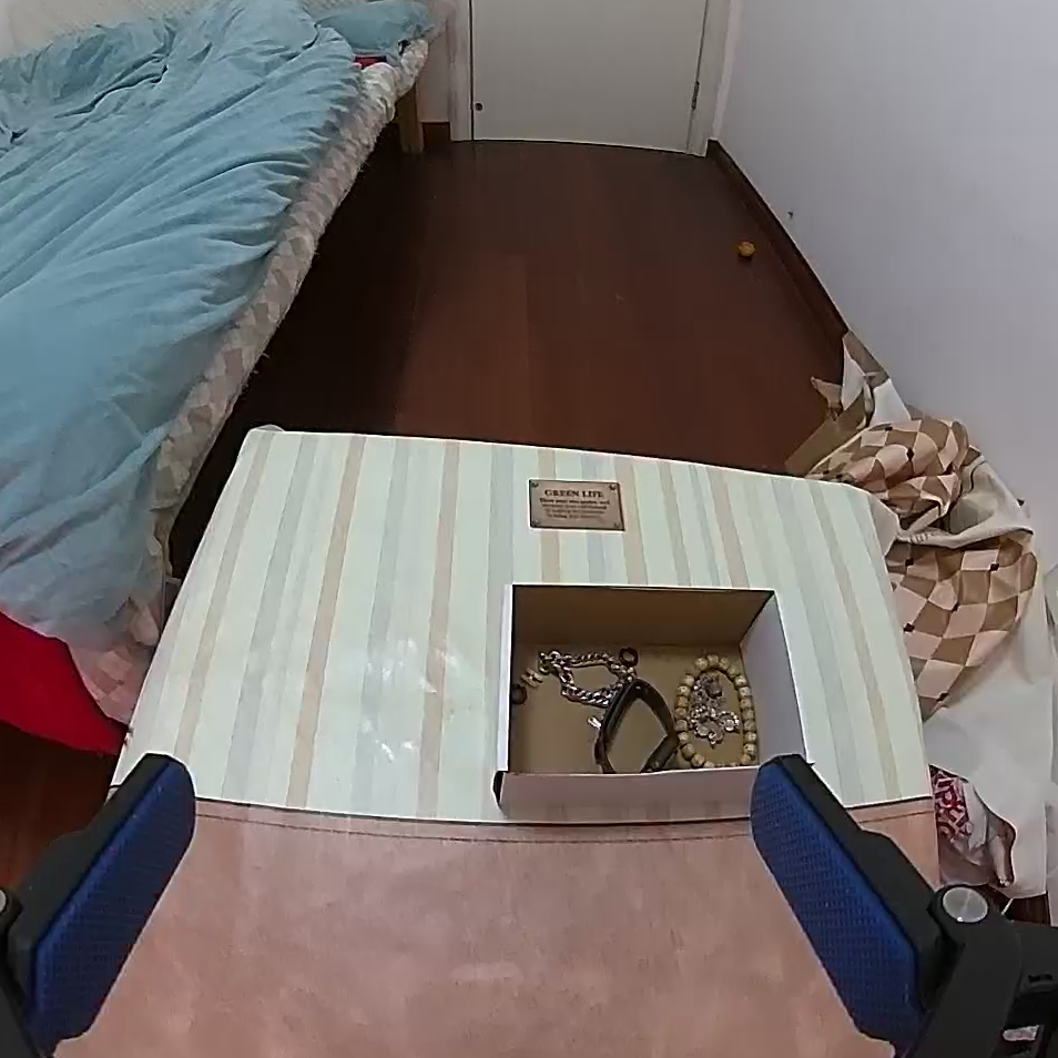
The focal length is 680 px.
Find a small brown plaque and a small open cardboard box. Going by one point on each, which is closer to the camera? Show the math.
Small brown plaque: at (576, 505), depth ≈ 54.1 cm
Small open cardboard box: at (781, 685), depth ≈ 38.6 cm
Compare the depths: 38.6 < 54.1
Closer to the camera: small open cardboard box
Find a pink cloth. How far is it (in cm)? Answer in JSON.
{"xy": [465, 1007], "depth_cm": 32.9}
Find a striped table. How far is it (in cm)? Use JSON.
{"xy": [354, 608], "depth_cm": 48.7}
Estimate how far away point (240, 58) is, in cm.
105.6
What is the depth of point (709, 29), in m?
1.669
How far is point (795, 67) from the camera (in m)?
1.318
